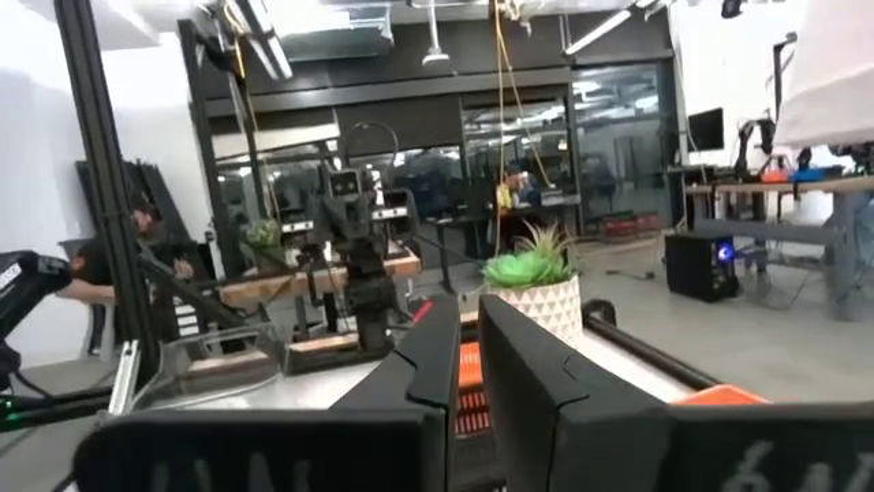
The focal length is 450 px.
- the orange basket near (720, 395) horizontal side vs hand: right
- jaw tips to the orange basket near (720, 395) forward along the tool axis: 23 cm
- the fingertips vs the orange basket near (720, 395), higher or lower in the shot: higher
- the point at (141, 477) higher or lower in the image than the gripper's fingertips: lower
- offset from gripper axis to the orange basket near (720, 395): 25 cm to the right / 21 cm down
